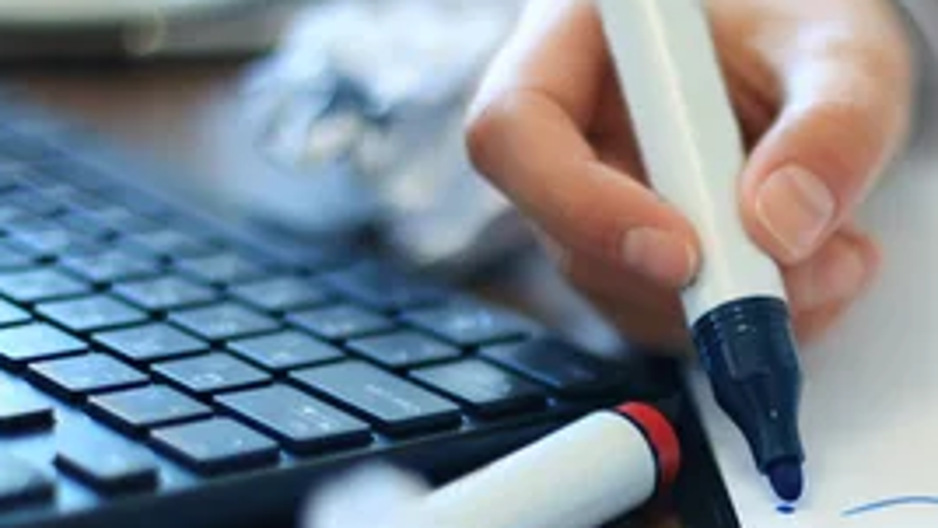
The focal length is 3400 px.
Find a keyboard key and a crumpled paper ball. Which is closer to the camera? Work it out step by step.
Keyboard key: pixel (379, 396), depth ≈ 57.2 cm
Crumpled paper ball: pixel (390, 117), depth ≈ 69.8 cm
Comparison: 57.2 < 69.8
Closer to the camera: keyboard key
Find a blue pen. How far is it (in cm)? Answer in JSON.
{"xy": [691, 138], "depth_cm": 61.3}
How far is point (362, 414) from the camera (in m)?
0.56
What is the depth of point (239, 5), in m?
0.84
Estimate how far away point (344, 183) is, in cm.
70.9
